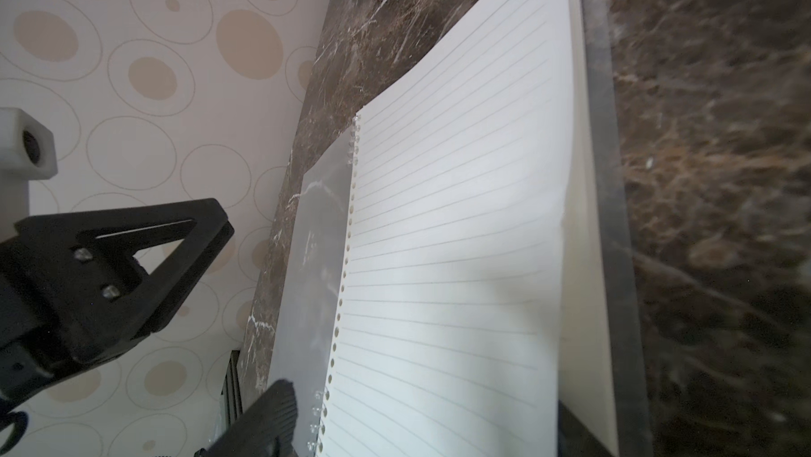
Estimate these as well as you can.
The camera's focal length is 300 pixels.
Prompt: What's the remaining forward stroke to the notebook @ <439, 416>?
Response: about 1.8 cm

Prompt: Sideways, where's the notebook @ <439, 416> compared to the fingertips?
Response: right: 1.4 cm

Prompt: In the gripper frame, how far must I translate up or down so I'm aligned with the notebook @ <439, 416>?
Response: down: 3.9 cm

